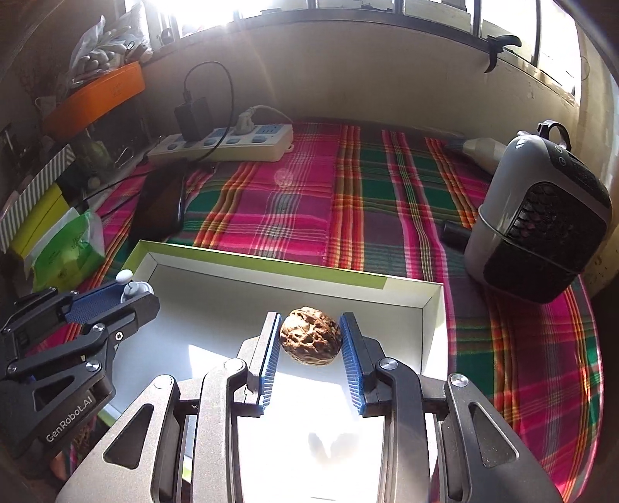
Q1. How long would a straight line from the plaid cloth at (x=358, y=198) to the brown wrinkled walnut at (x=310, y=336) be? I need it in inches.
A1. roughly 6.8 inches

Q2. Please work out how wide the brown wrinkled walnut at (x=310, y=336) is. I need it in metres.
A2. Just about 0.028 metres.

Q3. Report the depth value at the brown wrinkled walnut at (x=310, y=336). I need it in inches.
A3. Looks like 3.9 inches.

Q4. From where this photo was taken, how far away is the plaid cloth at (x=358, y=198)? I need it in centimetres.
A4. Estimated at 23.4 centimetres.

